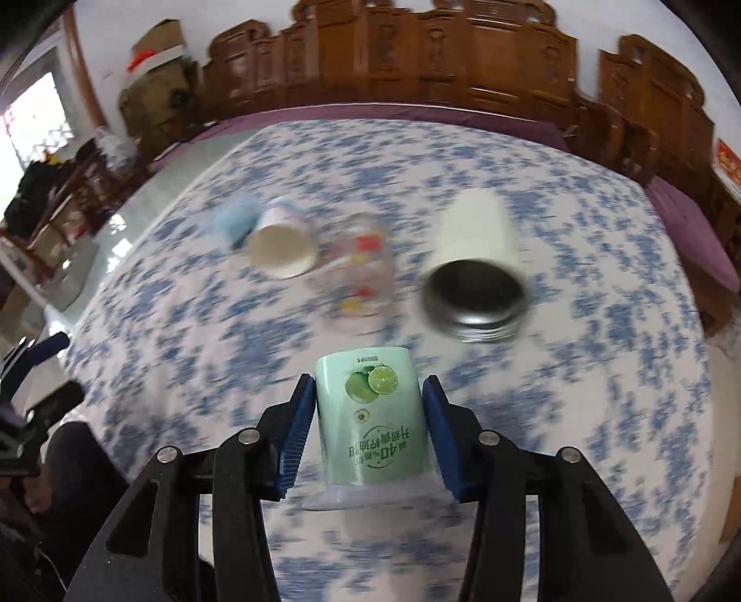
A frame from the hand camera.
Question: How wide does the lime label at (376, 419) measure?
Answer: I'd say 4.1 centimetres.

